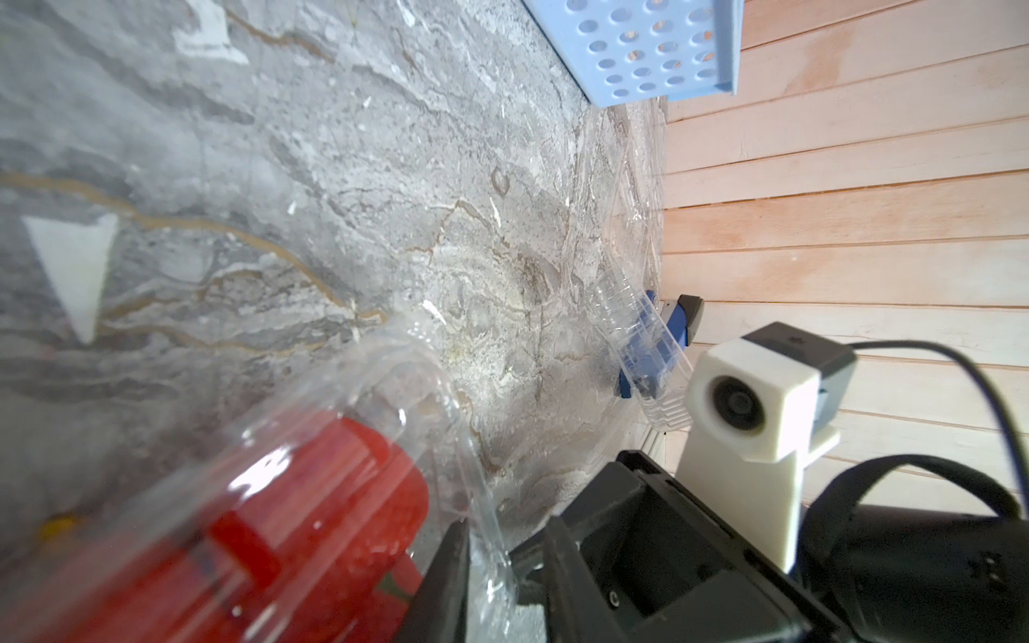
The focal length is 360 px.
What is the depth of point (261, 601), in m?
0.07
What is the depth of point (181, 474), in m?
0.07
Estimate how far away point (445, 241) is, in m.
0.13
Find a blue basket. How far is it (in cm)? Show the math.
Location: (638, 50)
Edge pixels: (558, 53), (738, 53)
Span in the image = 738 - 558 = 180 px
Real span ≈ 8.5 cm
Distance = focal length * real span / span in the image = 360 * 8.5 / 180 = 17.0 cm
